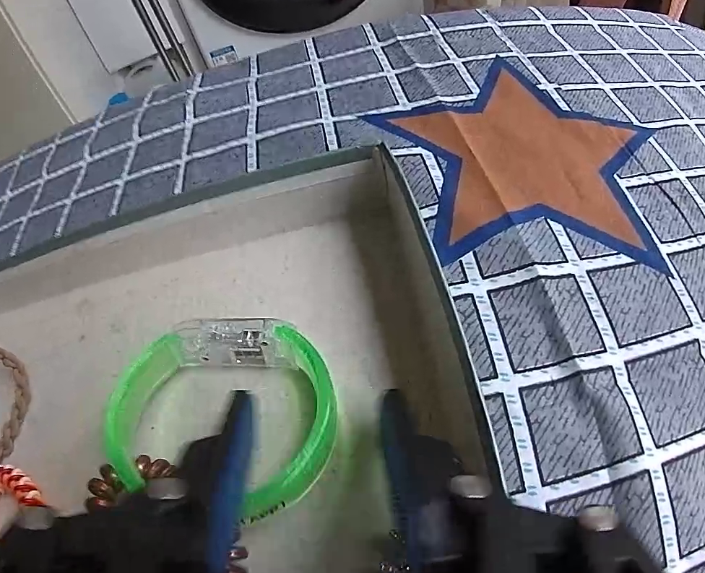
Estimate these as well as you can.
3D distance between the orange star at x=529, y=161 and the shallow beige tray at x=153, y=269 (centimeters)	18
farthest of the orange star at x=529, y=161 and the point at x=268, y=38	point at x=268, y=38
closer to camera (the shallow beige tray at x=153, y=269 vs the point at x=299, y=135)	shallow beige tray at x=153, y=269
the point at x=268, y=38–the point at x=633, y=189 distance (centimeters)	107
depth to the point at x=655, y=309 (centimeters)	14
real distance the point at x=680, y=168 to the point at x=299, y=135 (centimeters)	20
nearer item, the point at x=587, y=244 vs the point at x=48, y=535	point at x=48, y=535
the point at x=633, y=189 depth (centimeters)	18
